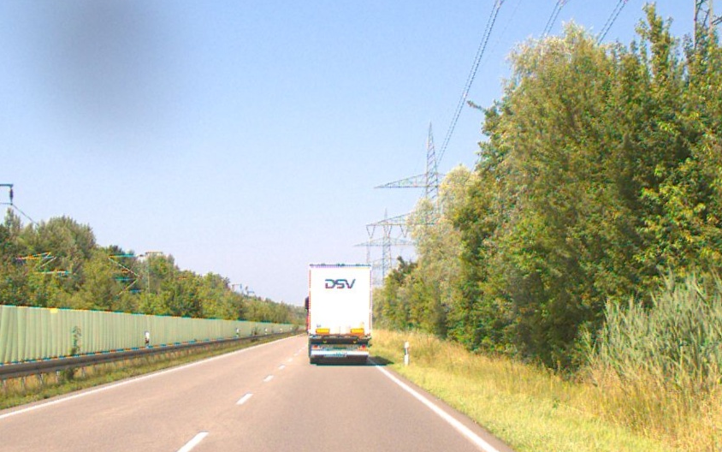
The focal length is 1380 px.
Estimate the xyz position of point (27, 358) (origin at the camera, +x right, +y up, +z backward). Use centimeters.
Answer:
(-782, -295, -3224)

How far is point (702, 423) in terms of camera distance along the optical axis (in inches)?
669

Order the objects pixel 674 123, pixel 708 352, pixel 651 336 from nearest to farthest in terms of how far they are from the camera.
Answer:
1. pixel 708 352
2. pixel 651 336
3. pixel 674 123

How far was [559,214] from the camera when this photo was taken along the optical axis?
1552 inches

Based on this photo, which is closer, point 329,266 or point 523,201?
point 523,201

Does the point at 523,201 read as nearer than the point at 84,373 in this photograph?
No

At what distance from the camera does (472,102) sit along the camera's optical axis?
50.7 meters

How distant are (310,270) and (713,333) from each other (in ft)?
124

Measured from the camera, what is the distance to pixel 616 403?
69.0ft

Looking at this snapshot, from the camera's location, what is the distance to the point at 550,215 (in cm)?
4228

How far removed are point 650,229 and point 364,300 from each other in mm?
24436

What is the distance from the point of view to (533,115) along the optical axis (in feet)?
126

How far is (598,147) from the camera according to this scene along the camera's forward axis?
3785cm

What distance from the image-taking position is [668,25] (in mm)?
33113

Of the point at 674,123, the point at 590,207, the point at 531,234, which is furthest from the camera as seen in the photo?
the point at 531,234

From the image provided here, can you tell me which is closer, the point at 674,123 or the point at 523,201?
the point at 674,123

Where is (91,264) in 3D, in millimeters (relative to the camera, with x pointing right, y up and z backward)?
(-12660, -1724, -64988)

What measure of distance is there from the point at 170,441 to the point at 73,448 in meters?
1.38

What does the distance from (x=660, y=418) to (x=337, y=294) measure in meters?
37.1

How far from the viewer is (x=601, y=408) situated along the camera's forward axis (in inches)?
866

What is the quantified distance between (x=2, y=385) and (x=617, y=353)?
15.1 metres

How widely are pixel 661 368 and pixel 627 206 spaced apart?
14.5 meters

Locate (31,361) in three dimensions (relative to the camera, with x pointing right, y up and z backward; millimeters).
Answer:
(-7480, -2936, -31168)
